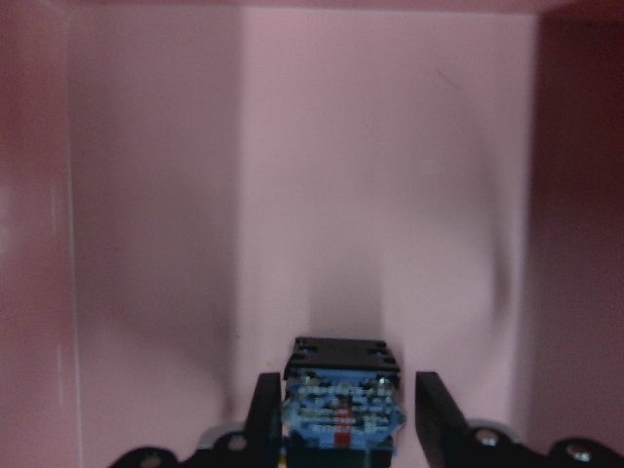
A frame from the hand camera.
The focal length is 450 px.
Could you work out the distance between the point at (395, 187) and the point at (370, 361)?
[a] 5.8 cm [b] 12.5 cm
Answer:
[a]
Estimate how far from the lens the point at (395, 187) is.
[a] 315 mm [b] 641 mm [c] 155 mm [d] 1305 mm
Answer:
[c]
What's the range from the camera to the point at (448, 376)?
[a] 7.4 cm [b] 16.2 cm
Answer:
[b]
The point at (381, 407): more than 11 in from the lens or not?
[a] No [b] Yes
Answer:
[a]
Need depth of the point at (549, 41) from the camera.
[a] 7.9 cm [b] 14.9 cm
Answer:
[b]
